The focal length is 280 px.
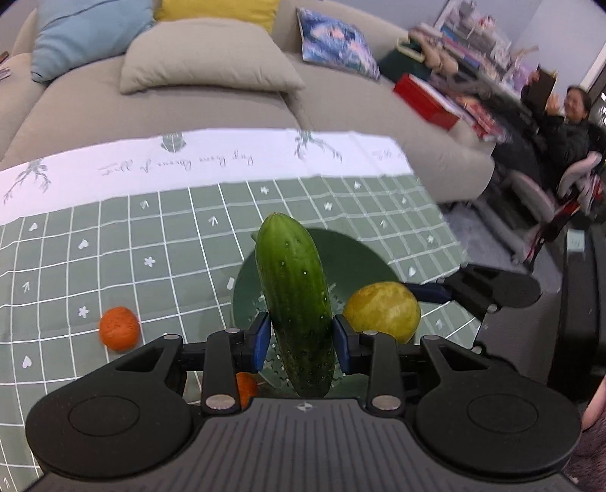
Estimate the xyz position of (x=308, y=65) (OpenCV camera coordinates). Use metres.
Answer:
(0.010, -0.645, 0.823)

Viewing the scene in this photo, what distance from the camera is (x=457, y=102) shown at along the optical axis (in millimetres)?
1031

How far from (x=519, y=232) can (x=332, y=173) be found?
1.562 m

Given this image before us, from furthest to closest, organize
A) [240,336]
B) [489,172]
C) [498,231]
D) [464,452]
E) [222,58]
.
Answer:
[498,231]
[489,172]
[222,58]
[240,336]
[464,452]

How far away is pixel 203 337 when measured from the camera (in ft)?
0.950

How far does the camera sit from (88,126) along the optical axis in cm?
40.1

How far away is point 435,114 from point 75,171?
1.089 m

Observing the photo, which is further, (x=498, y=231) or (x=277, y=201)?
(x=498, y=231)

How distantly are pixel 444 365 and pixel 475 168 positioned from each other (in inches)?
48.55

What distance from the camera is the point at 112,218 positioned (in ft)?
1.069

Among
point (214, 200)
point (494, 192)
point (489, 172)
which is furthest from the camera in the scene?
point (494, 192)

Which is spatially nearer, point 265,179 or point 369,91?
point 265,179

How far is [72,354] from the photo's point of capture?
0.713 ft

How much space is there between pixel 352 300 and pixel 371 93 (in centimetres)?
88.2

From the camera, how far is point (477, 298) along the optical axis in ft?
0.607

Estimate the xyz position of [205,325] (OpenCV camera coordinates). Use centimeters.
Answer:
(-11.2, 8.3, 29.7)

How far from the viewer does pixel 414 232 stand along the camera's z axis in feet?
1.661

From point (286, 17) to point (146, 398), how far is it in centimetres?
124.9

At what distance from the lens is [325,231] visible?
0.314 m

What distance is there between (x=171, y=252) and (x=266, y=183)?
0.199 metres

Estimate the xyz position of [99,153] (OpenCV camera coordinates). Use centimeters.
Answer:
(-36.4, -17.5, 37.9)

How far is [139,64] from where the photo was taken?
453mm

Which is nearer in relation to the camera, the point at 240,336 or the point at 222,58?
the point at 240,336
